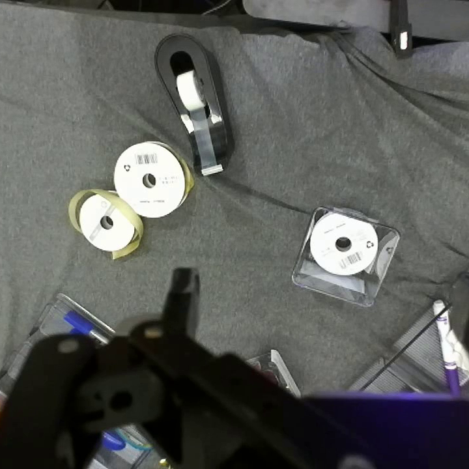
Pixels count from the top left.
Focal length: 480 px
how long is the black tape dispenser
Roughly 0.157 m
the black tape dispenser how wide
Roughly 0.057 m
